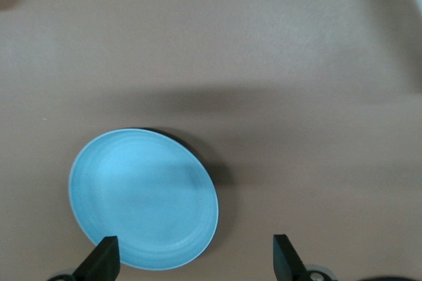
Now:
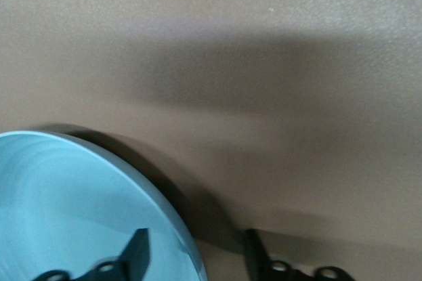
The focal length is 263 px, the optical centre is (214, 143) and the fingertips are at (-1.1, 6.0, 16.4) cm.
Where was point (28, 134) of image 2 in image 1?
[113, 132]
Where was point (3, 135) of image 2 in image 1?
[99, 137]
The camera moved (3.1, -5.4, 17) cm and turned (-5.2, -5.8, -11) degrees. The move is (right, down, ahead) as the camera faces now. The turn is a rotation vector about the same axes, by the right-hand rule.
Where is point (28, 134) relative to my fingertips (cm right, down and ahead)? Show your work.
Same point in image 1: (113, 132)
Lens distortion: small
Corrected for the turn = (113, 132) rotated by (5.2, 5.8, 11) degrees = (148, 93)
Parallax in x = 148 - 28 = 120 px
Pixels from centre = 148 - 214 = -66 px
Depth = (focal length · move right - pixels from centre · move ahead) / parallax = (263 · 3.1 - (-66) · 17) / 120 = (815.3 - (-1122)) / 120 = 1937.3 / 120 = 16.1 cm
Right of the camera = (x - centre x) · depth / focal length = (28 - 214) · 16.1 / 263 = -11.4 cm
Down from the camera = (y - centre y) · depth / focal length = (134 - 143) · 16.1 / 263 = -0.6 cm
From the fingertips = (right, down, depth) - fingertips = (-11.4, -0.6, 16.1) - (-1.1, 6.0, 16.4) = (-10.3, -6.6, -0.3) cm
Between the fingers? no
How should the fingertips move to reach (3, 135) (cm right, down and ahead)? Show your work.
Same point in image 1: (99, 137)
Lens distortion: small
Corrected for the turn = (99, 137) rotated by (5.2, 5.8, 11) degrees = (134, 95)
Parallax in x = 134 - 3 = 131 px
Pixels from centre = 134 - 214 = -80 px
Depth = (focal length · move right - pixels from centre · move ahead) / parallax = (263 · 3.1 - (-80) · 17) / 131 = (815.3 - (-1360)) / 131 = 2175.3 / 131 = 16.6 cm
Right of the camera ≈ -13.5 cm
Down from the camera ≈ -0.5 cm
From the fingertips = (right, down, depth) - fingertips = (-13.5, -0.5, 16.6) - (-1.1, 6.0, 16.4) = (-12.4, -6.5, 0.2) cm
Between the fingers? no
